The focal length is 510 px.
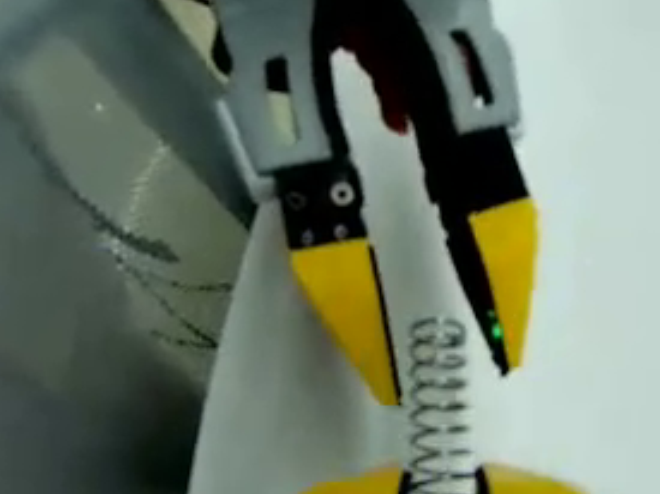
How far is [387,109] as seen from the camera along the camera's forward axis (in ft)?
0.638

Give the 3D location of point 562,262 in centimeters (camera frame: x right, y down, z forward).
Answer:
(10.9, 0.8, 22.0)

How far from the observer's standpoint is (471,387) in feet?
0.639

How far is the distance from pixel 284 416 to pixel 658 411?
6.23 inches

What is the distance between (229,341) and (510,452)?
0.128 meters

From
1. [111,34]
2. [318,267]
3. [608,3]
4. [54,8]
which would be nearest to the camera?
[318,267]

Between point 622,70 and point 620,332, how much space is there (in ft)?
0.674

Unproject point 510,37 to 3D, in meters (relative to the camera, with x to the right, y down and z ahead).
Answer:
(0.124, -0.152, 0.324)

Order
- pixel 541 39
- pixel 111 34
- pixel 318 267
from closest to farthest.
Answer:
pixel 318 267 → pixel 111 34 → pixel 541 39

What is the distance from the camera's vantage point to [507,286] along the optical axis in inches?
5.01

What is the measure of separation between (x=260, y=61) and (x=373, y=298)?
7.1 cm

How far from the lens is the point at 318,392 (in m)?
0.204

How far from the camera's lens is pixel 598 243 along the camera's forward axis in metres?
0.223

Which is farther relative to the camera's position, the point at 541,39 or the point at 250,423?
the point at 541,39

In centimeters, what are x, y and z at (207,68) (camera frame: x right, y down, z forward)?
(-6.5, -8.8, 24.1)

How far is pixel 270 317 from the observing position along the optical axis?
22.6 centimetres

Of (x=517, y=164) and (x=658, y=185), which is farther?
(x=658, y=185)

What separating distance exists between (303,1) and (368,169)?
0.139 metres

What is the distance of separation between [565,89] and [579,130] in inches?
1.56

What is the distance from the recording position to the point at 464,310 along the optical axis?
0.703 feet

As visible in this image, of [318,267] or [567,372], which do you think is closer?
[318,267]

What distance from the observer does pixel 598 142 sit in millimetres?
259

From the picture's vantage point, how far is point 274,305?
0.750 feet
